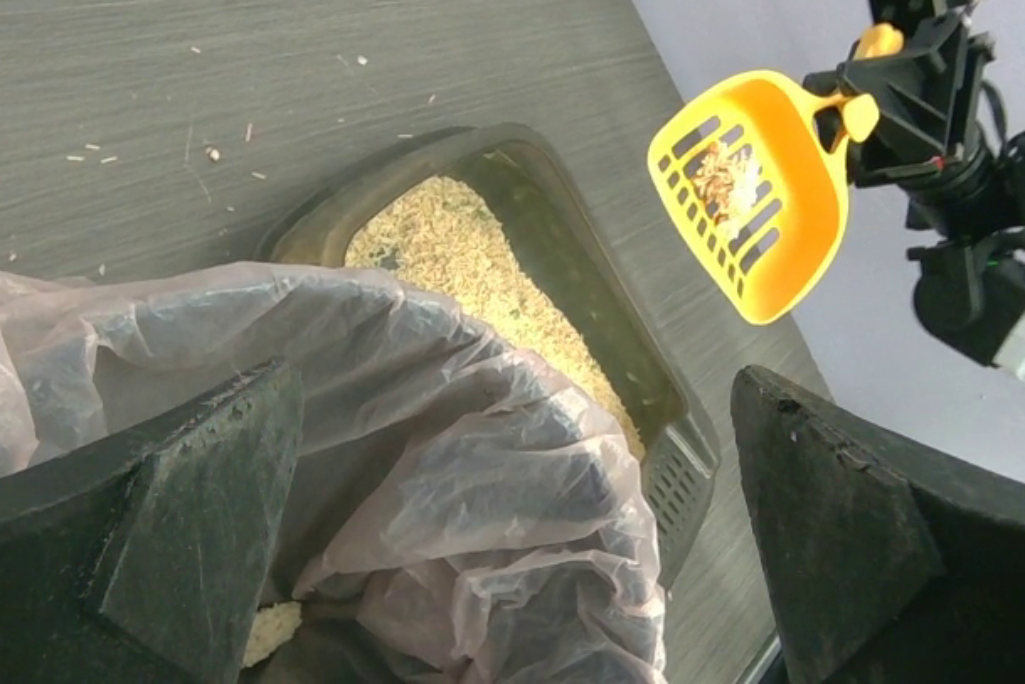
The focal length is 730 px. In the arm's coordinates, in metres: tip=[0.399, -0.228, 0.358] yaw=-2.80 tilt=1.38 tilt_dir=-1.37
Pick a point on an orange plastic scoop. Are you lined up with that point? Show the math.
Orange plastic scoop: pixel (748, 177)
Where the gripper would land if lowered straight down: (172, 541)
Gap right in the image ≈ 0.173 m
Gap up in the image ≈ 0.151 m
Image right, in the arm's axes = (cos(yaw), sin(yaw)) = (cos(-2.80), sin(-2.80)) = (-0.942, -0.335)
Image up, in the arm's axes = (-sin(yaw), cos(yaw)) = (0.335, -0.942)
Move = gap right × image right + gap up × image up = 0.173 × (-0.942, -0.335) + 0.151 × (0.335, -0.942) = (-0.112, -0.200) m
Target = tip + move = (0.399, -0.228) + (-0.112, -0.200) = (0.287, -0.428) m
Length of the move = √((-0.112)² + (-0.200)²) = 0.229 m
Lined up (within 0.02 m)? 0.229 ≥ 0.02, so no
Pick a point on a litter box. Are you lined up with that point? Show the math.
Litter box: pixel (376, 182)
Where the gripper would land if lowered straight down: (172, 541)
Gap right in the image ≈ 0.049 m
Gap up in the image ≈ 0.188 m
Image right, in the arm's axes = (cos(yaw), sin(yaw)) = (cos(-2.80), sin(-2.80)) = (-0.942, -0.335)
Image up, in the arm's axes = (-sin(yaw), cos(yaw)) = (0.335, -0.942)
Move = gap right × image right + gap up × image up = 0.049 × (-0.942, -0.335) + 0.188 × (0.335, -0.942) = (0.017, -0.194) m
Target = tip + move = (0.399, -0.228) + (0.017, -0.194) = (0.416, -0.422) m
Length of the move = √(0.017² + (-0.194)²) = 0.195 m
Lined up (within 0.02 m)? 0.195 ≥ 0.02, so no
